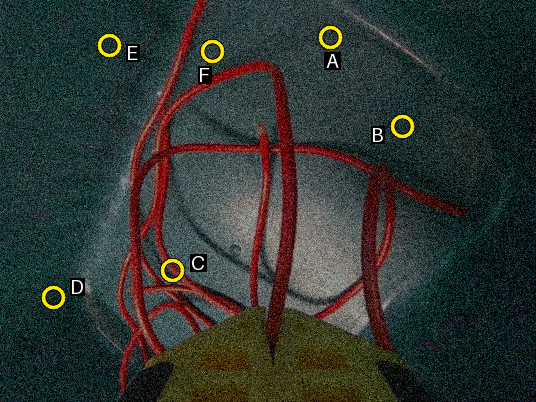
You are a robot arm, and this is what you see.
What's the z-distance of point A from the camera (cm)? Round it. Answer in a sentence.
Looking through the camera, point A is about 11 centimetres away.
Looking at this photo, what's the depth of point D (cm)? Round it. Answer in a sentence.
The z-distance from the camera to point D is 18 centimetres.
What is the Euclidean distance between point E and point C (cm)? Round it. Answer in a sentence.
The distance of point E from point C is about 10 centimetres.
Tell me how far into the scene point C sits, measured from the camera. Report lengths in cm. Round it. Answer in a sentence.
The camera's distance to point C comes out to 16 centimetres.
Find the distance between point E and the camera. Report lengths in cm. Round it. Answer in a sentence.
Point E lies at roughly 11 centimetres from the camera.
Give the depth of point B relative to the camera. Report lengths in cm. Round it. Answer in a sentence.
Relative to the camera, point B sits at a depth of 11 centimetres.
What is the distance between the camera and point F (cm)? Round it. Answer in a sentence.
Point F is at a depth of 13 centimetres.
